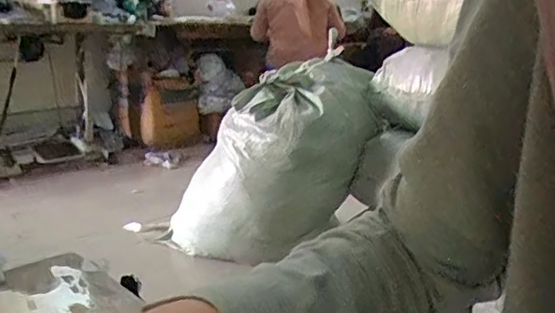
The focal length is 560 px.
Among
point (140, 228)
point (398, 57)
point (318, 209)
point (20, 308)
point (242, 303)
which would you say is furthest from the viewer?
point (140, 228)

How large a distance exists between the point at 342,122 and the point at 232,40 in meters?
1.270

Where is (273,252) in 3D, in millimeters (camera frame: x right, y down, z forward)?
(-12, 322, 1879)

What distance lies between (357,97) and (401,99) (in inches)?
5.72

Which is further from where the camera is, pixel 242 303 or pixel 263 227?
pixel 263 227

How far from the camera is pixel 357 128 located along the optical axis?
5.729 ft

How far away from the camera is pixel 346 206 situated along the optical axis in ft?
6.248

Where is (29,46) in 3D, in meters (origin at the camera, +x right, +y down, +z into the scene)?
(-1.137, -0.505, 2.559)

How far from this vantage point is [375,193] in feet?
6.372

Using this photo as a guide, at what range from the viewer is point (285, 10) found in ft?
7.476

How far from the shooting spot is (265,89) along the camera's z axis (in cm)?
166.3

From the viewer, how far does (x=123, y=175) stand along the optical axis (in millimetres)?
2608

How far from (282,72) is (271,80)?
5.8cm

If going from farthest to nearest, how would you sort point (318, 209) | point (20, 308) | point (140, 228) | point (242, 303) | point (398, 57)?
1. point (140, 228)
2. point (318, 209)
3. point (398, 57)
4. point (20, 308)
5. point (242, 303)

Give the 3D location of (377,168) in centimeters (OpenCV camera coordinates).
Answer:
(34.0, 4.0, 190.0)

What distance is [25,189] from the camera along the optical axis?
8.882 ft

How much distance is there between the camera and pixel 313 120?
1615 millimetres

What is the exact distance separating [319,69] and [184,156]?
1.267m

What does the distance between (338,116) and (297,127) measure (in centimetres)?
14.9

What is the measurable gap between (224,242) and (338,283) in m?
1.578

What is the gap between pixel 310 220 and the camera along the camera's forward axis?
1.869 meters

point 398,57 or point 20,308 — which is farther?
point 398,57
